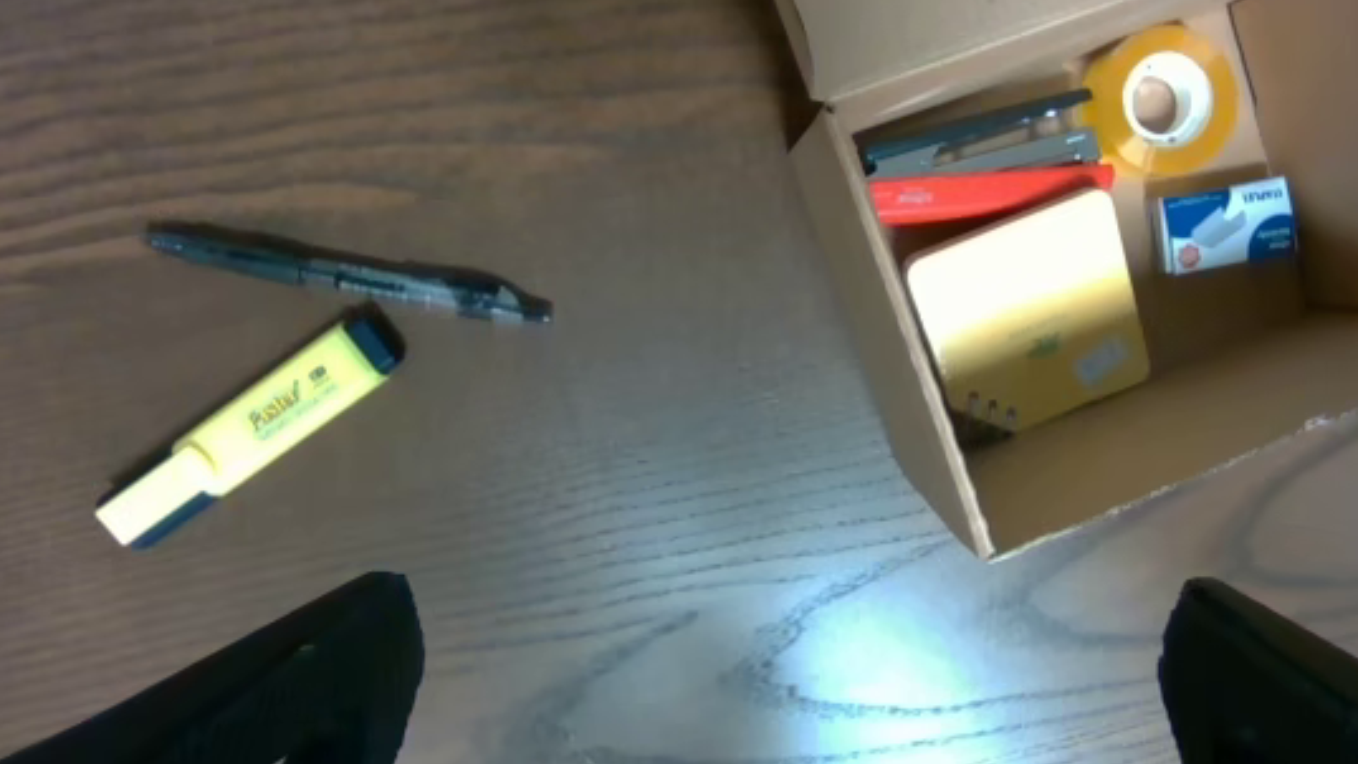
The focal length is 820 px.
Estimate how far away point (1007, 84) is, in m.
0.315
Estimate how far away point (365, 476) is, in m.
0.310
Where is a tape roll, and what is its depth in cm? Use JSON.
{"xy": [1164, 110], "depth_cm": 31.6}
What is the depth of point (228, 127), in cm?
29.4
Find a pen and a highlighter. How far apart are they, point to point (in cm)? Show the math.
Pen: at (479, 294), depth ≈ 30.1 cm
Highlighter: at (342, 365), depth ≈ 29.2 cm
Gap in the image plane ≈ 5.2 cm
Depth gap = 30.1 - 29.2 = 0.9 cm
Straight-line distance = sqrt(gap in the image plane^2 + depth gap^2) = sqrt(5.2^2 + 0.9^2) = 5.3 cm
